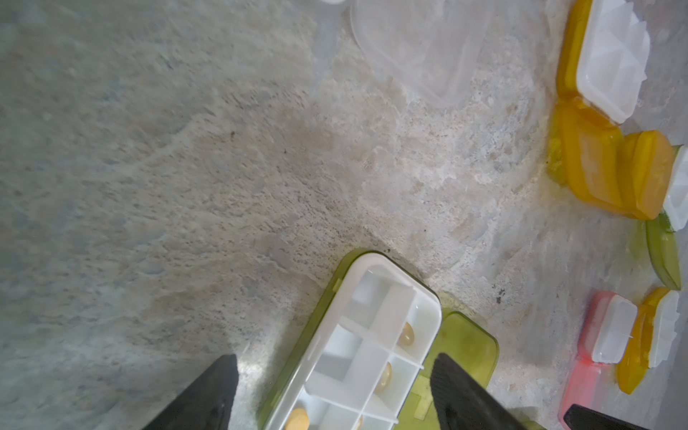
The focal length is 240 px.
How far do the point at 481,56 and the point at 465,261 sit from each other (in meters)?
0.112

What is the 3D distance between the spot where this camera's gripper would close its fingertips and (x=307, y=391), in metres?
0.020

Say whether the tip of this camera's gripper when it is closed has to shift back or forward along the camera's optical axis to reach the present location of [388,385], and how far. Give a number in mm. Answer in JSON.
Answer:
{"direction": "forward", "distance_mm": 34}

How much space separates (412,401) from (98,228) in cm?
16.7

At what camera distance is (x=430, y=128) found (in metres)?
0.127

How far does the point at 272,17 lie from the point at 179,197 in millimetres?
70

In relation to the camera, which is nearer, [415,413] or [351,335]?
[351,335]

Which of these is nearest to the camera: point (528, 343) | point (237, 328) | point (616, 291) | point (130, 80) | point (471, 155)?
point (130, 80)

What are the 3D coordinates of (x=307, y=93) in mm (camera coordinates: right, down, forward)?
(-11, -50, 98)

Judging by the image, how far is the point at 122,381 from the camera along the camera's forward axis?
8.2cm

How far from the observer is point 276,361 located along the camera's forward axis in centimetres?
10.4

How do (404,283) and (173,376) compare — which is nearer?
(173,376)

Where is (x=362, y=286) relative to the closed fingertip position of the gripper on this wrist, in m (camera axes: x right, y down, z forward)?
(0.014, -0.023, 0.022)

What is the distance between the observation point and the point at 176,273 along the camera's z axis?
85 mm

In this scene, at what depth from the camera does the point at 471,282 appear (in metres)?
0.154

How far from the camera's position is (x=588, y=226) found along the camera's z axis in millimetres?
213

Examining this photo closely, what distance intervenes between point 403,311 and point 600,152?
212 millimetres

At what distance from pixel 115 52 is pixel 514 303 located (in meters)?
0.248

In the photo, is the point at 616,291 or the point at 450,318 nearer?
the point at 450,318

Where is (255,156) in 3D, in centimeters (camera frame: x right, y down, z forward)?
(-3.0, -2.5, 9.2)

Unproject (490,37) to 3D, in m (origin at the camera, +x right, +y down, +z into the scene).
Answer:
(0.090, -0.102, 0.138)

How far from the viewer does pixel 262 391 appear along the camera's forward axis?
0.102 metres

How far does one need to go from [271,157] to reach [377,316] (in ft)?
0.286

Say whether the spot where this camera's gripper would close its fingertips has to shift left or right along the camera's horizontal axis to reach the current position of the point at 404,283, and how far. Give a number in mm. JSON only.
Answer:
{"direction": "right", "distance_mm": 37}

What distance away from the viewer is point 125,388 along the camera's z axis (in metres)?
0.082

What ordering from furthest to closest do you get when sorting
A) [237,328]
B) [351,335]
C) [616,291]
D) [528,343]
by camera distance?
[616,291] > [528,343] > [351,335] > [237,328]

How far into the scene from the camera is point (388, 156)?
11.7cm
